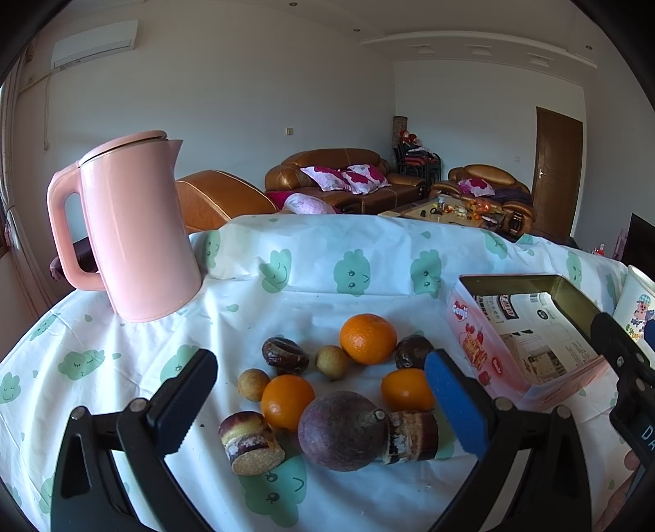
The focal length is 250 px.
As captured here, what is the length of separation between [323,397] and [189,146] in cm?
239.7

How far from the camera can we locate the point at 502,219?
1717 mm

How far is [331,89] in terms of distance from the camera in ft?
8.66

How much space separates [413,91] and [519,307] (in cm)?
487.0

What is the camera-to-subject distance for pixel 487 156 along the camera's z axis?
3.04m

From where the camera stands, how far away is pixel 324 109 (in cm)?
270.5

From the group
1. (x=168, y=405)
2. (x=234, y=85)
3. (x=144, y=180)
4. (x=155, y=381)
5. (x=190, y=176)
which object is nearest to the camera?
(x=168, y=405)

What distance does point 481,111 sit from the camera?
9.052 feet

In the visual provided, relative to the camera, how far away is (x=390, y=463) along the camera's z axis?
0.11m

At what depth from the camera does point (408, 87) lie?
336.0 cm

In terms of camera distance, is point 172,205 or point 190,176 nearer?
point 172,205

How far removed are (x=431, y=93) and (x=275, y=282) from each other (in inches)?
188.50

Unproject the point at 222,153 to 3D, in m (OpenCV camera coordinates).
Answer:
(-0.938, -1.216, 2.062)

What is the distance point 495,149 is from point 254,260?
4.43 meters

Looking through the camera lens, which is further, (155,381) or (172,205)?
(172,205)

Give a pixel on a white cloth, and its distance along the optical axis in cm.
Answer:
[135, 352], 20.3 cm

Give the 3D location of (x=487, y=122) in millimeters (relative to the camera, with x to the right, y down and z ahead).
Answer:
(2729, -2567, 2771)

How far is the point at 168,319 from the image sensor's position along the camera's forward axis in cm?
25.3
